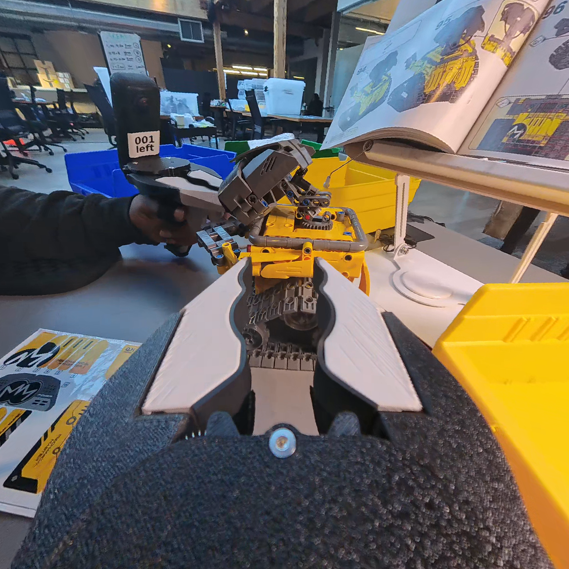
**Question:** Quick one: depth of the blue bin at pixel 97,172? Roughly is fine.
**Answer:** Around 548mm.

**Question:** Quick one: depth of the white stand at pixel 430,286? Roughly is fine.
**Answer:** Around 324mm.

**Question:** Quick one: depth of the yellow side panel at pixel 284,267? Roughly is fine.
**Answer:** Around 182mm.

**Question:** Quick one: depth of the spot at pixel 284,331? Roughly is fine.
**Answer:** Around 236mm.

**Question:** Quick one: depth of the spot at pixel 409,517? Roughly is fine.
**Answer:** Around 42mm.

**Question:** Quick one: depth of the spot at pixel 99,0? Roughly is fine.
**Answer:** Around 4636mm.

